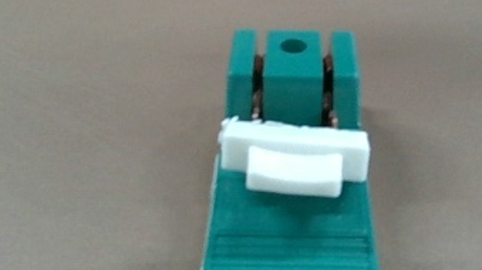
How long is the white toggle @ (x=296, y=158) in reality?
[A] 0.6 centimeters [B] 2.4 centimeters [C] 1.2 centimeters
B
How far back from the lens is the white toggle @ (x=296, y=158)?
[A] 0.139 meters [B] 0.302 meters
A
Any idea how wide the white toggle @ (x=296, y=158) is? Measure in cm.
1.1 centimeters
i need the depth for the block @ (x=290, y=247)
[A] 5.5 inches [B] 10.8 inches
A
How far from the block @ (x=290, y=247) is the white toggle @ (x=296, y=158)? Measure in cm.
2.3 centimeters
